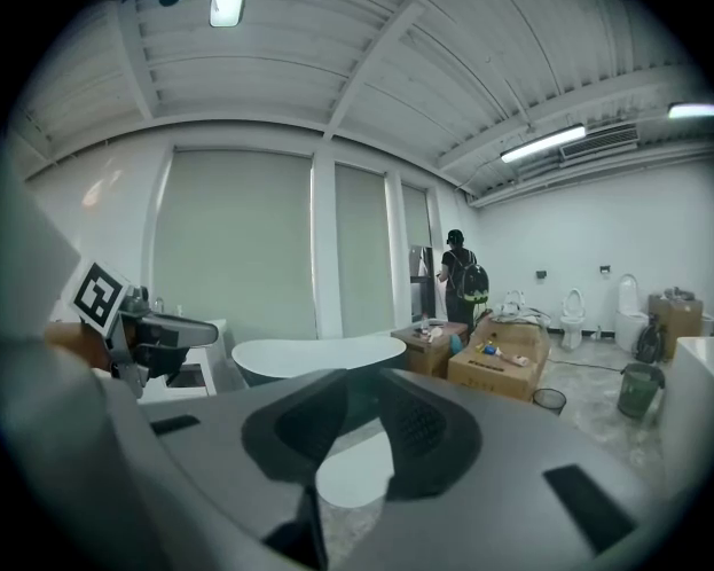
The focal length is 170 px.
can see the person	yes
